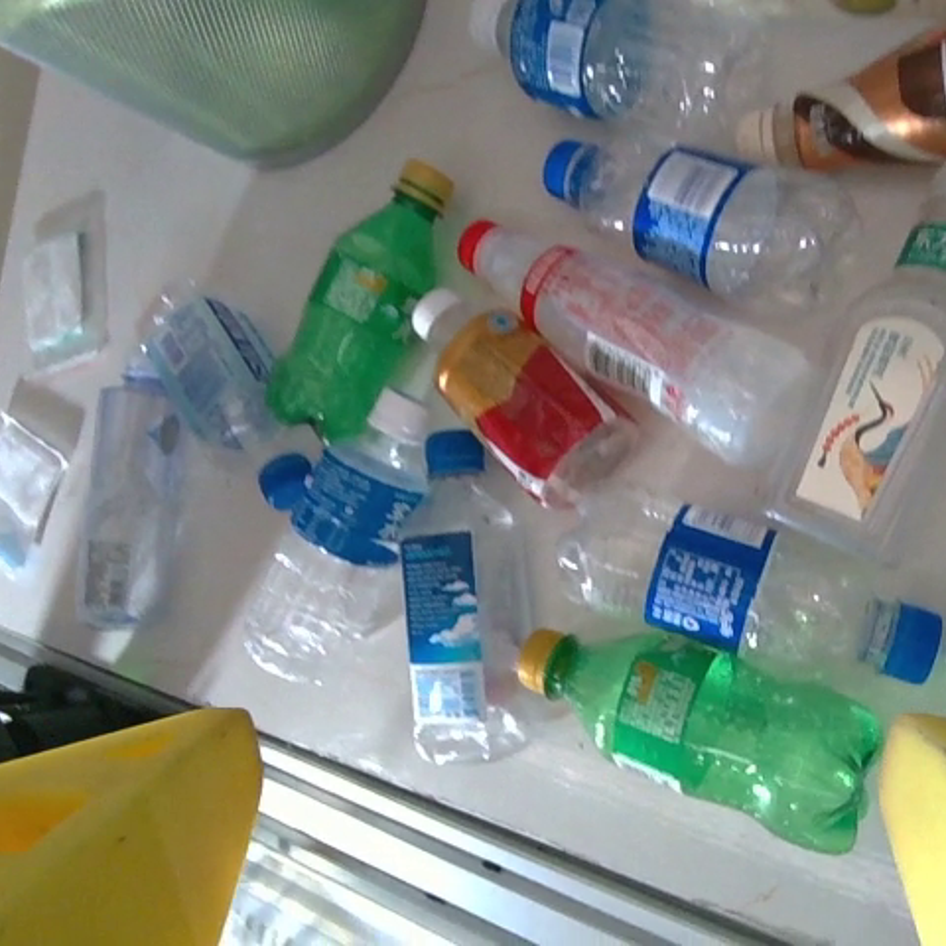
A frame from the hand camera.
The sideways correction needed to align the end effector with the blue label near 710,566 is 57 millimeters right.
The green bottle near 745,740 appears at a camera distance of 303 millimeters.
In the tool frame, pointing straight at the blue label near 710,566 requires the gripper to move down.
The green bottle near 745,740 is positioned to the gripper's right.
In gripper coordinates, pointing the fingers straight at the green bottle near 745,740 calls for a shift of 70 millimeters right and 158 millimeters down.
